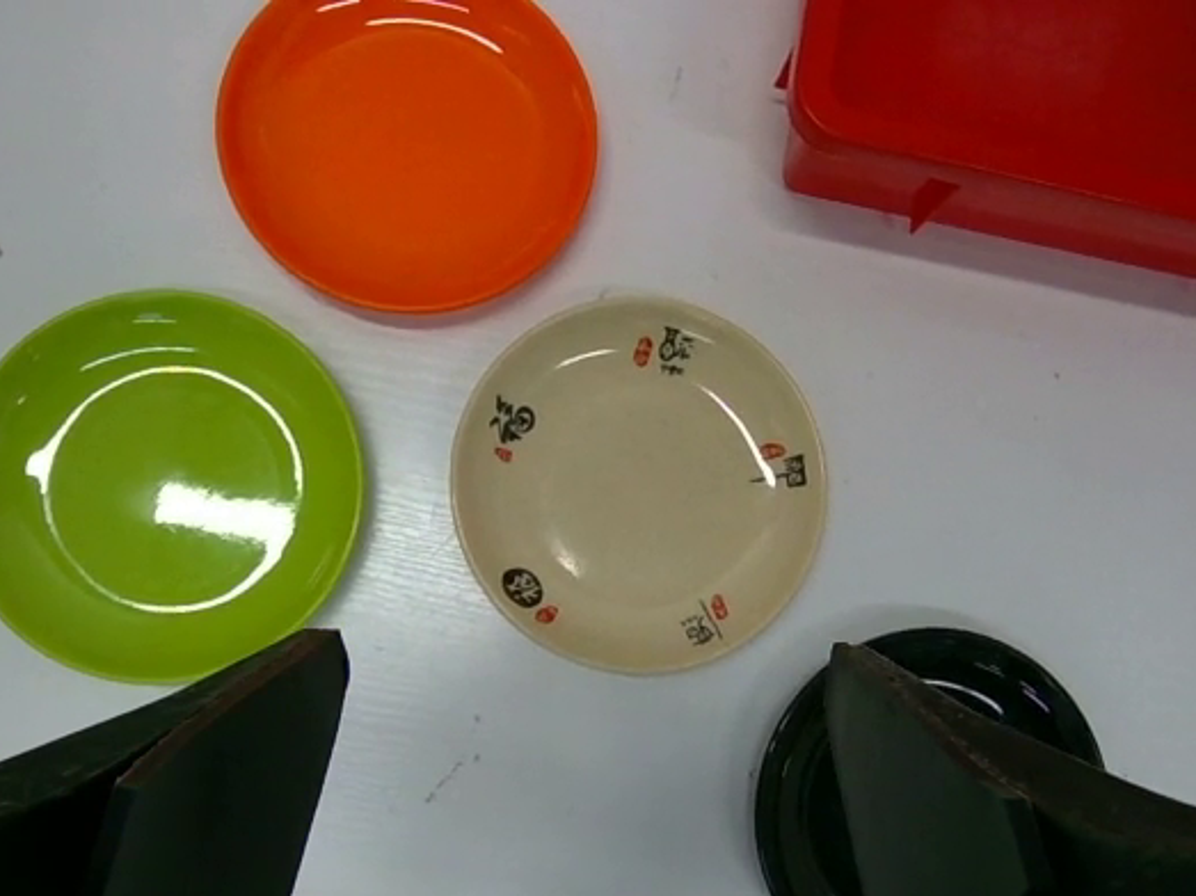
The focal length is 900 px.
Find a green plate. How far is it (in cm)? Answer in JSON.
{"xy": [154, 492], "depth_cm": 34.6}
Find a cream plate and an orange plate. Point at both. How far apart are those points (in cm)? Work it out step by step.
Cream plate: at (639, 456), depth ≈ 37.0 cm
Orange plate: at (410, 142), depth ≈ 36.5 cm
Difference across the image ≈ 15.8 cm
Depth difference = 37.0 - 36.5 = 0.5 cm
Total distance = sqrt(difference across the image^2 + depth difference^2) = sqrt(15.8^2 + 0.5^2) = 15.8 cm
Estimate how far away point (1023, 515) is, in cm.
38.9
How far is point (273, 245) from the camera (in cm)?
34.7
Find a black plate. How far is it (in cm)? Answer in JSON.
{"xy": [806, 851], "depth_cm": 35.5}
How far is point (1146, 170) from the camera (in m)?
0.405
